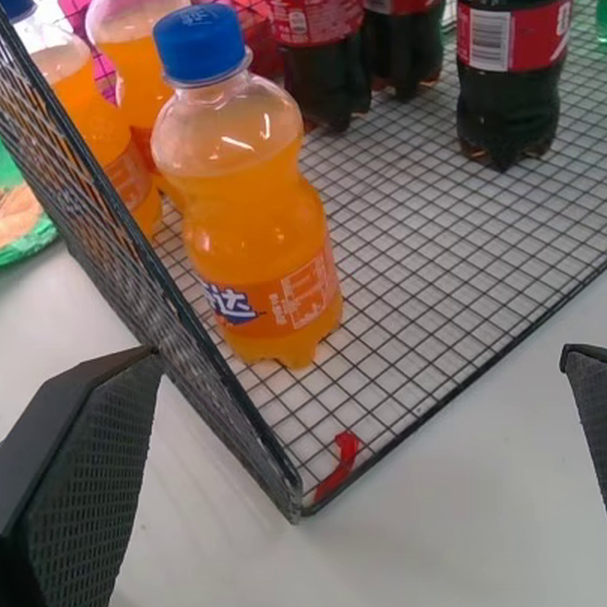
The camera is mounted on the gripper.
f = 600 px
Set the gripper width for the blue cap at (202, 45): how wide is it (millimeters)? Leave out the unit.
27
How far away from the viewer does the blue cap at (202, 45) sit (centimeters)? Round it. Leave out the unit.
19
